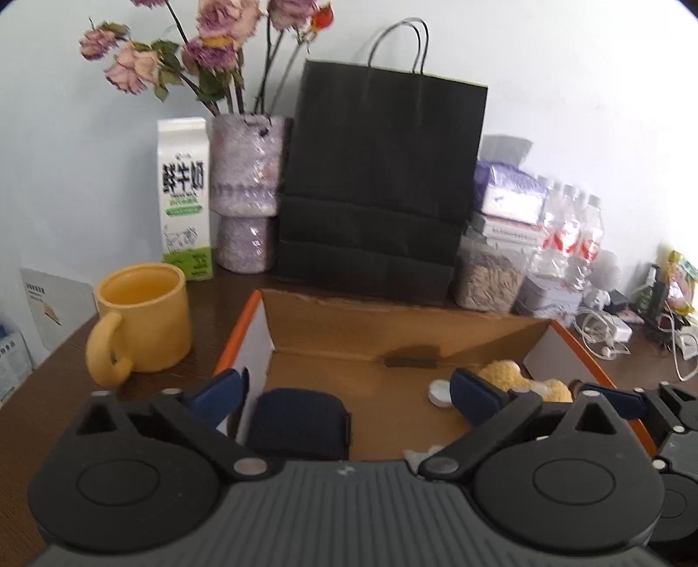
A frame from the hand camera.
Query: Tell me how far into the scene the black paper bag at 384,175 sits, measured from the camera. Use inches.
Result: Approx. 16.3 in.
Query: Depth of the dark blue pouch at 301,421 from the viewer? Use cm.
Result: Approx. 21.6 cm.
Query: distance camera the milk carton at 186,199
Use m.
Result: Approx. 0.389 m.
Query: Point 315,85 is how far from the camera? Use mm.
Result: Approx. 372 mm.
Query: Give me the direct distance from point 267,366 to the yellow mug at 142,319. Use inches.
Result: Approx. 5.0 in.
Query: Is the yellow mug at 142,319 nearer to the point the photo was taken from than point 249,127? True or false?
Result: True.
